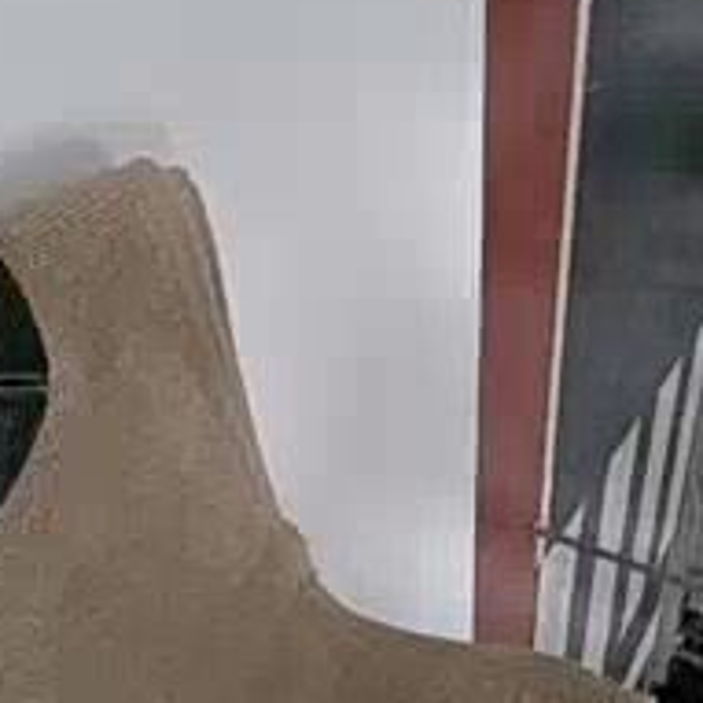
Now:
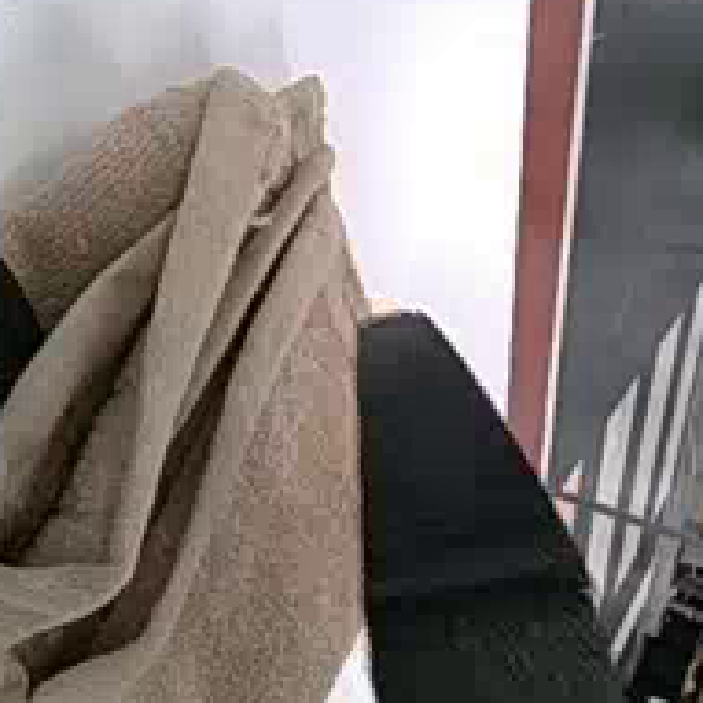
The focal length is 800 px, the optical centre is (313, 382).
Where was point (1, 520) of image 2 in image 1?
moved
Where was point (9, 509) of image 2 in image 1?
moved
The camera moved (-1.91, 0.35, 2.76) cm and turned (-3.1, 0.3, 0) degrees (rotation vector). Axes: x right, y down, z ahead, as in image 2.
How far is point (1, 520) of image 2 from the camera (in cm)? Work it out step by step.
Match in image 1: it moved, so can't triangulate
Depth ≈ 19.6 cm
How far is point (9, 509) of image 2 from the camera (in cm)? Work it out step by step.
Match in image 1: it moved, so can't triangulate
Depth ≈ 19.7 cm
